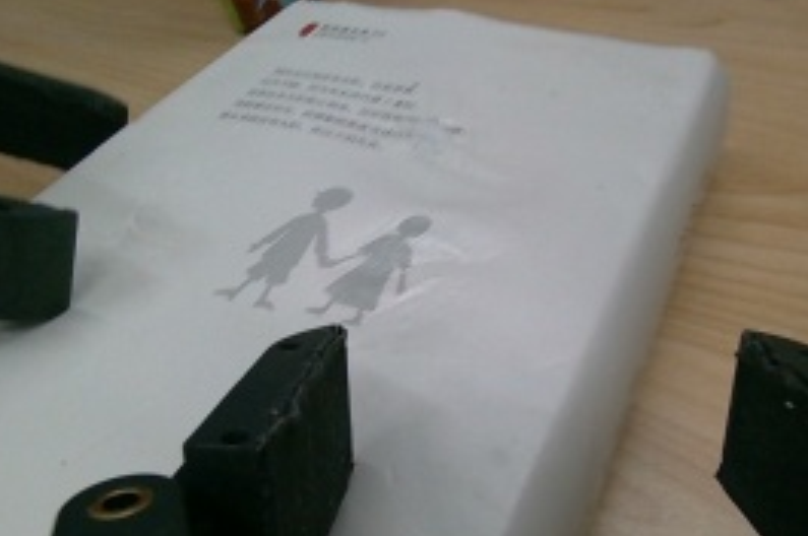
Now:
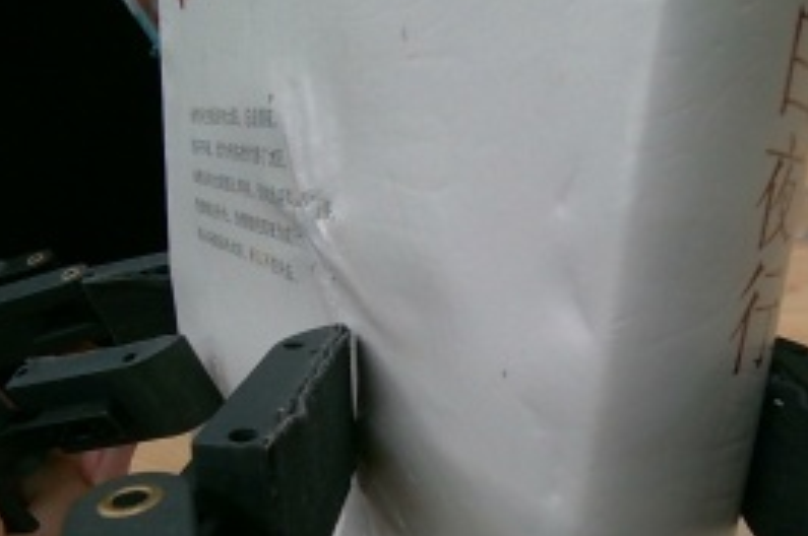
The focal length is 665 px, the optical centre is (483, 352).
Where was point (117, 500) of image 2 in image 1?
on the gripper
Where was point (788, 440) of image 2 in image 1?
on the gripper
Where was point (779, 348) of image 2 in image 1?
on the gripper
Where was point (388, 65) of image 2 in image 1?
out of view
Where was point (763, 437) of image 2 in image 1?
on the gripper
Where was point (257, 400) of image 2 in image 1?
on the gripper
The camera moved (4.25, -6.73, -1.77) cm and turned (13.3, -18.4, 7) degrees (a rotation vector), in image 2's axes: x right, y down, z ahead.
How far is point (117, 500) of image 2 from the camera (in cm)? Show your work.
Same point in image 1: it moves with the camera, so can't triangulate
Depth ~ 6.6 cm
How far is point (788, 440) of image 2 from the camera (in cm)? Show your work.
Same point in image 1: it moves with the camera, so can't triangulate
Depth ~ 8.0 cm
